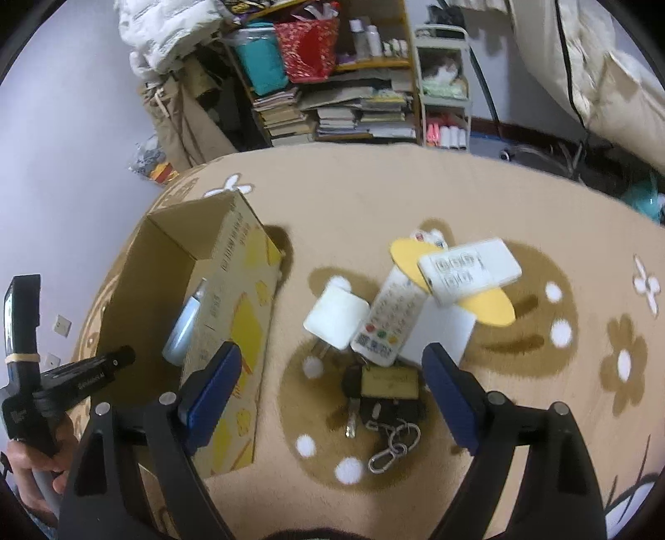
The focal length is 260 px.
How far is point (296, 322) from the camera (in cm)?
25.6
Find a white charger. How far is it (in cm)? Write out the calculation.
Location: (336, 315)
Opposite edges: (322, 340), (351, 292)
Apparent size = √((351 − 322)² + (340 − 292)²) = 56 px
Physical size ≈ 5.2 cm
Depth = focal length × physical size ÷ apparent size = 260 × 5.2 ÷ 56 = 24.1 cm
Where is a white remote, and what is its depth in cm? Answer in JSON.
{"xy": [390, 320], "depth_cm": 22.1}
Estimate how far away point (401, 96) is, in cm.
78.7
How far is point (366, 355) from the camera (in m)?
0.210
